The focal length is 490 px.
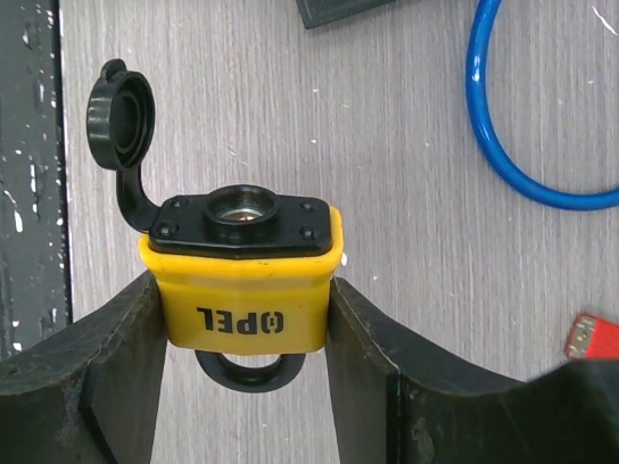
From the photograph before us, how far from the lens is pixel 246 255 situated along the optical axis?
0.373 ft

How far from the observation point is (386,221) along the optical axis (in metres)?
0.35

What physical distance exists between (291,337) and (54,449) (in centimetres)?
7.4

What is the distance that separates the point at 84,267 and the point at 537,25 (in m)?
0.36

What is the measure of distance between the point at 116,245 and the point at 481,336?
267mm

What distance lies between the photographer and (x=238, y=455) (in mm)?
352

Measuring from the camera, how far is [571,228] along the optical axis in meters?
0.36

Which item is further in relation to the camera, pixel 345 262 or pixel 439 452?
pixel 345 262

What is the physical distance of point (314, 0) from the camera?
31.6cm

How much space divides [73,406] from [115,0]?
33.2cm

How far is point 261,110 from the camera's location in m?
0.34

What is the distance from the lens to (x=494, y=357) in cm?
36.6

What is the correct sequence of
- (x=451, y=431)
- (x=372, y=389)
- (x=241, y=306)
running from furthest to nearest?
1. (x=241, y=306)
2. (x=372, y=389)
3. (x=451, y=431)

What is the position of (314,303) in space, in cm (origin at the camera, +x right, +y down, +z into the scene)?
(0.1, 1.7, 12.2)

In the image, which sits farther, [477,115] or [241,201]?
[477,115]

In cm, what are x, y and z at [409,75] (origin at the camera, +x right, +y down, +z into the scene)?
(6.7, -10.8, 34.6)

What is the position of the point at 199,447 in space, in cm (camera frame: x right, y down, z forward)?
(-8.0, 15.6, 34.9)

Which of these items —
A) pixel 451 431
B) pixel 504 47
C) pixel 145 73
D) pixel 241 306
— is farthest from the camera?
pixel 504 47

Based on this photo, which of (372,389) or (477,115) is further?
(477,115)

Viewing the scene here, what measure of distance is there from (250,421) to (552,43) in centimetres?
33.8

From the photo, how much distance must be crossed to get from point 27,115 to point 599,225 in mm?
407

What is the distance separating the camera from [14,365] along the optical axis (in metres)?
0.07

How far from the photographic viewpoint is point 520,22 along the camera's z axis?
1.154 feet
